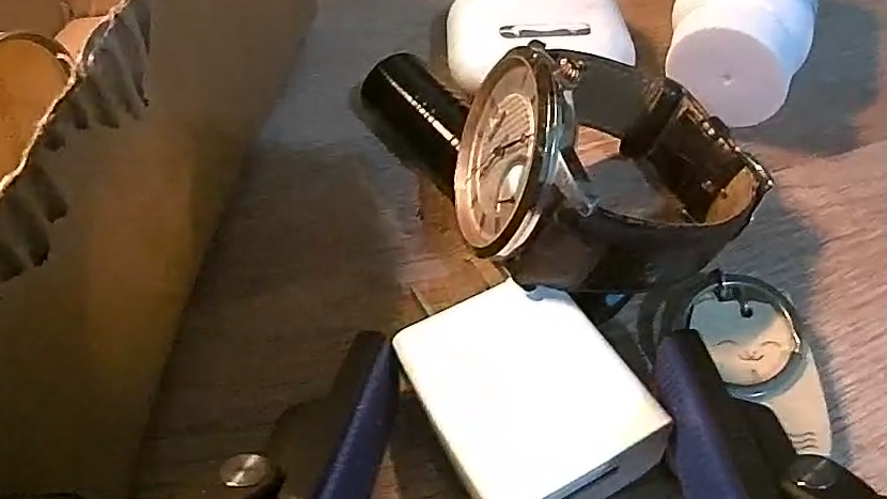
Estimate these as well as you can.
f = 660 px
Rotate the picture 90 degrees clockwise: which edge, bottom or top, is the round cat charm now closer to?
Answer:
bottom
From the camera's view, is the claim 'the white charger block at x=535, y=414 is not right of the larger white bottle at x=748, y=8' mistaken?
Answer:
no
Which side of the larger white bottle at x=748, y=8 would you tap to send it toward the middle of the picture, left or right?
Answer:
right
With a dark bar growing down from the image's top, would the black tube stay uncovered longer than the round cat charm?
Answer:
no
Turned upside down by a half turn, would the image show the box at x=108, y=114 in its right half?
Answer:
yes
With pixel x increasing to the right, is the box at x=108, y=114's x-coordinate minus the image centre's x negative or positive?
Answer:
negative
